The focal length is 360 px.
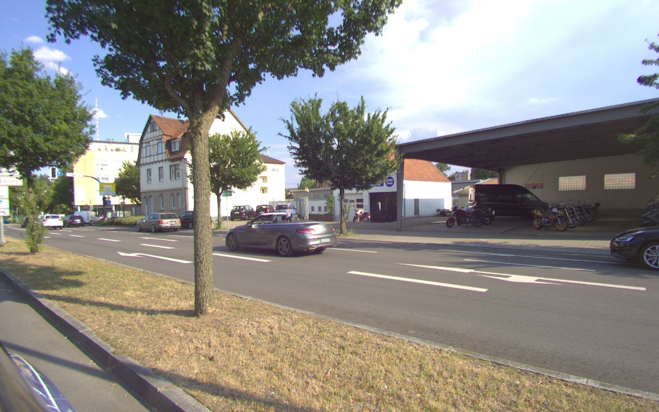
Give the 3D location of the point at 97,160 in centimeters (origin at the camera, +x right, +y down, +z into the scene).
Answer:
(-4311, -827, 6642)

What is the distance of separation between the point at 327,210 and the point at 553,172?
3743cm

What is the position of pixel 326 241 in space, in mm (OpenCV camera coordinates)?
(-73, 984, 10373)

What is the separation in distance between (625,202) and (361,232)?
77.0 ft

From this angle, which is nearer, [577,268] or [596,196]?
[577,268]

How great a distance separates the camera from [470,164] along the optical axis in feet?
96.6

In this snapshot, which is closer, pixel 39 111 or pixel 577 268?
pixel 577 268

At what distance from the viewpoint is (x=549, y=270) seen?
27.2 ft

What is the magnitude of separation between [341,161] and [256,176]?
10660 millimetres

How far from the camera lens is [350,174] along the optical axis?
18351 mm

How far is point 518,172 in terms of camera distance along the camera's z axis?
114ft

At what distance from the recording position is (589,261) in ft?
31.4

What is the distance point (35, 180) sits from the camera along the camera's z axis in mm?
11601

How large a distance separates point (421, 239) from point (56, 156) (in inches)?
544

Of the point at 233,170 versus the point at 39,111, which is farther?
the point at 233,170

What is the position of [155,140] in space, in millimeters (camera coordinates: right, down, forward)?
(-19299, -7091, 39730)

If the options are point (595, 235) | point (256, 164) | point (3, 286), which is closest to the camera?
point (3, 286)

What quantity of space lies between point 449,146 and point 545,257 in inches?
363

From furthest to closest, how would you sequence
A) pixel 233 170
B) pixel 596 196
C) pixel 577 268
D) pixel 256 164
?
pixel 596 196 > pixel 256 164 > pixel 233 170 > pixel 577 268

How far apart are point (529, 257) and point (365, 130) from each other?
979 centimetres

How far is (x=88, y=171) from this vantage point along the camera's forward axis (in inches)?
2585

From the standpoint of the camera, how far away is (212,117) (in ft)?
13.6

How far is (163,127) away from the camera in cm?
3930
